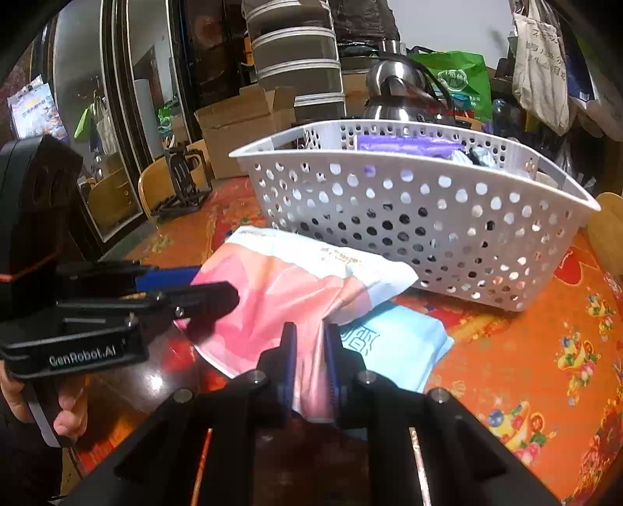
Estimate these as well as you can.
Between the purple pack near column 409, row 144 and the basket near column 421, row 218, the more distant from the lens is the purple pack.
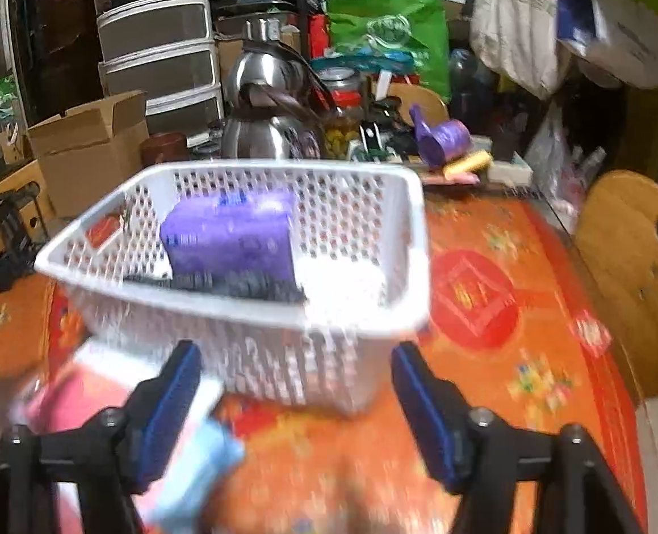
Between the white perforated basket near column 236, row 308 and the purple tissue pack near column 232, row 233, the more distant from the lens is the purple tissue pack.
